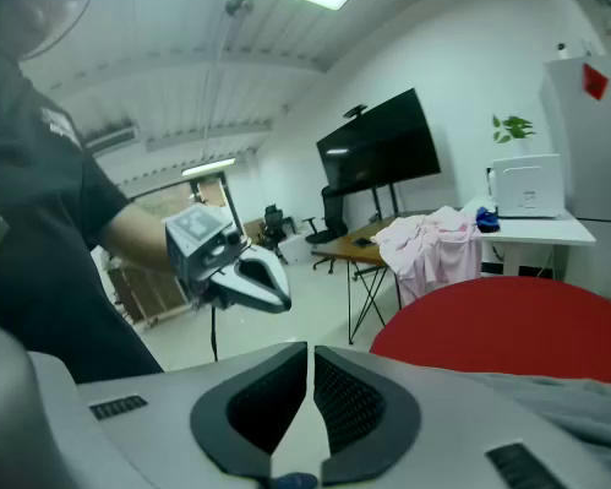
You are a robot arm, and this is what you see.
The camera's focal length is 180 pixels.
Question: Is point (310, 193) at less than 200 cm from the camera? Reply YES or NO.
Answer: NO

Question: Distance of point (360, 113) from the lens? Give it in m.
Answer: 1.548 m

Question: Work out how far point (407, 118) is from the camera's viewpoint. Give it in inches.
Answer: 45.7 in

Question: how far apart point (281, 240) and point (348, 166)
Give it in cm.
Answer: 250.4 cm

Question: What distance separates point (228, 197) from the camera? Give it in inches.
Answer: 182.4 in

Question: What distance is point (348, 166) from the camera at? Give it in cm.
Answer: 183.6 cm

